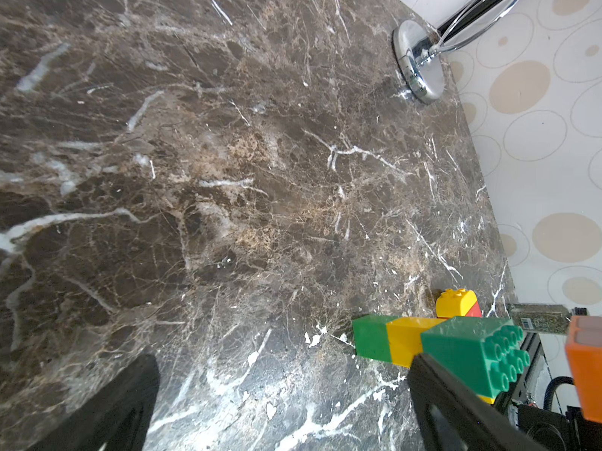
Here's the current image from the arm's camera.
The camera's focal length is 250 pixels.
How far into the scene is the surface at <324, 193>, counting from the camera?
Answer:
About 0.271 m.
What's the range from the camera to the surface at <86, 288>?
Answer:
About 0.132 m.
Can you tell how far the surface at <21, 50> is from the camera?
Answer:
About 0.132 m.
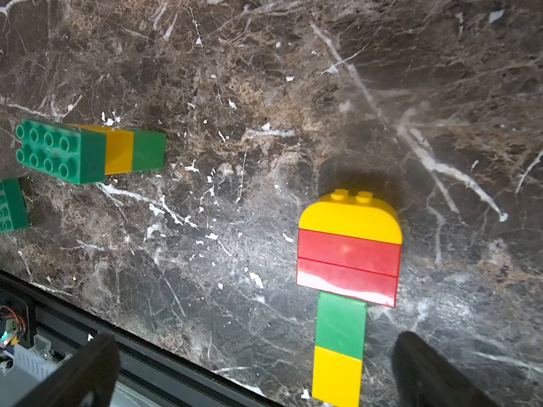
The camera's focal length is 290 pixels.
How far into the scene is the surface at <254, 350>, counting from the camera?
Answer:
About 0.272 m.
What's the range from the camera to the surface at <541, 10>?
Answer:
About 0.161 m.
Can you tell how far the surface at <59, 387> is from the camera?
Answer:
About 0.070 m.
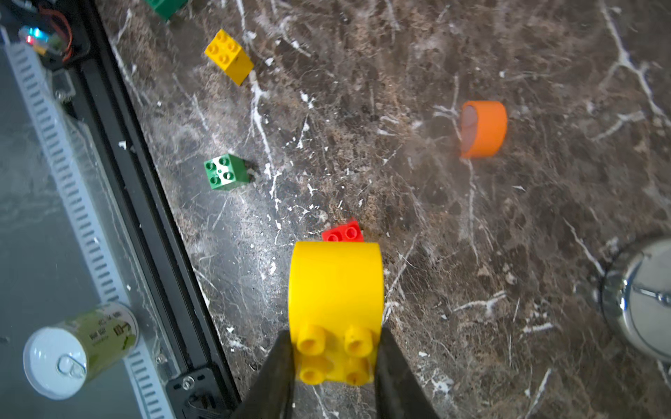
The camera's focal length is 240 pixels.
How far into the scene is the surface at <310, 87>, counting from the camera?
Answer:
About 0.304 m.
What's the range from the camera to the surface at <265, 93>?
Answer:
About 0.306 m.
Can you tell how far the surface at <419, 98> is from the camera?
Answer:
About 0.301 m.
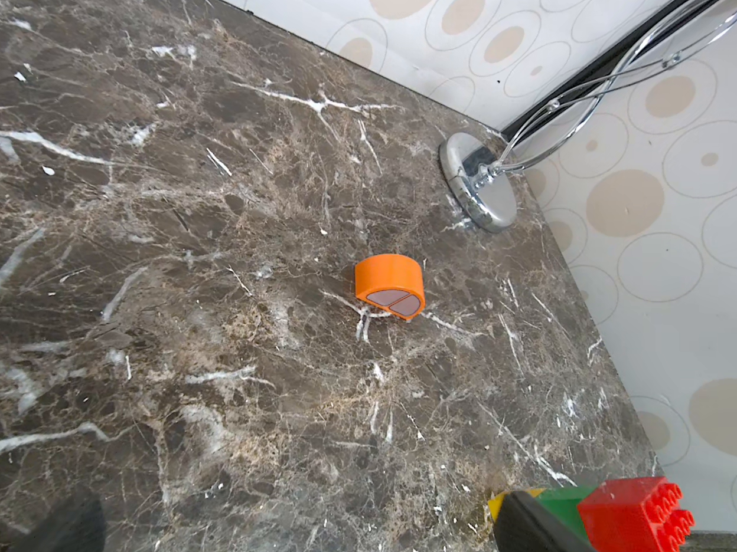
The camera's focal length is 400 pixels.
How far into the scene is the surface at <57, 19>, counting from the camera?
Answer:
About 0.246 m.
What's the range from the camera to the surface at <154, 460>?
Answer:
About 0.186 m.
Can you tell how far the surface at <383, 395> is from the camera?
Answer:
About 0.320 m.
